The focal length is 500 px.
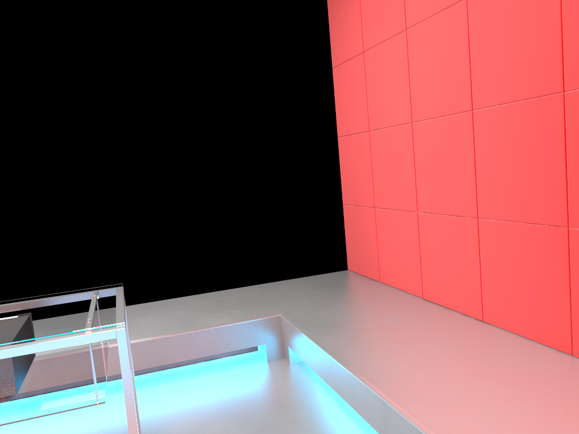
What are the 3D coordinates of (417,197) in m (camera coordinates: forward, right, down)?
(2.81, 0.72, -0.11)

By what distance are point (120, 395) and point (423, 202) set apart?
188cm

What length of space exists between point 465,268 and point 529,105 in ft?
2.81

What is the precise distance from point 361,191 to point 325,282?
2.21 ft

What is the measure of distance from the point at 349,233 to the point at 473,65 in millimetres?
1698

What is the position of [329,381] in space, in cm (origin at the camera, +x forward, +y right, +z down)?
(219, 17, 72)

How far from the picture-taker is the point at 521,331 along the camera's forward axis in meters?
2.17

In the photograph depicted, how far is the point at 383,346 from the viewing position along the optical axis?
7.20ft

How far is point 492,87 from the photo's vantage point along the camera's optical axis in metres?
2.17

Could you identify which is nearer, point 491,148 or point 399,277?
point 491,148

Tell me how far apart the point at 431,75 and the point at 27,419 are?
226cm

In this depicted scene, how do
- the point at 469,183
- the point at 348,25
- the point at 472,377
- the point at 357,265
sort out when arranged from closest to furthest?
1. the point at 472,377
2. the point at 469,183
3. the point at 348,25
4. the point at 357,265

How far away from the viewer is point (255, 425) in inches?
83.1

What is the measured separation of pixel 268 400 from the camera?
2322mm

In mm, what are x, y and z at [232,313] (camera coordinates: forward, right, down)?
(2916, -330, 561)

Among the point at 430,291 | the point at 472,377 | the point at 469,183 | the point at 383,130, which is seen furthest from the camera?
the point at 383,130

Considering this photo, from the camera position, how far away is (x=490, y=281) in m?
2.32

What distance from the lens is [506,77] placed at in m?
2.08

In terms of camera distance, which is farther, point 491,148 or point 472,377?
point 491,148

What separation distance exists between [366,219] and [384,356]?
4.81 feet

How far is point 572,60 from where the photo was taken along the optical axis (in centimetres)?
178

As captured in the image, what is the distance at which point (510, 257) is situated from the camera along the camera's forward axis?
2180 mm
